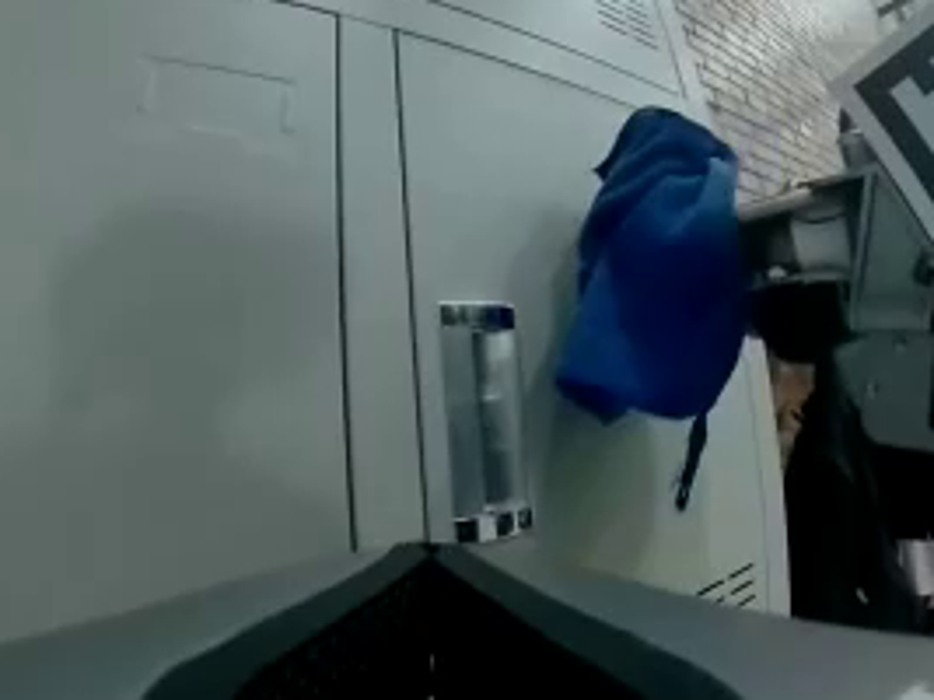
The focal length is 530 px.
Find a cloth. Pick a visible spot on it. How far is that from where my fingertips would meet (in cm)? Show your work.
Where the fingertips would meet: pixel (468, 538), depth ≈ 11.0 cm
Cloth: pixel (659, 260), depth ≈ 20.6 cm
Forward = object depth - fingertip depth = 20.6 - 11.0 = 9.6 cm
Right of the fingertips ≈ 8.5 cm
Down from the fingertips ≈ -6.8 cm
Distance = √(forward² + right² + down²) = √(9.6² + 8.5² + (-6.8)²) = 14.5 cm
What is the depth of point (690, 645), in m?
0.062
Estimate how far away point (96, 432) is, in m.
0.158
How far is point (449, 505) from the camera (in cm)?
21.3
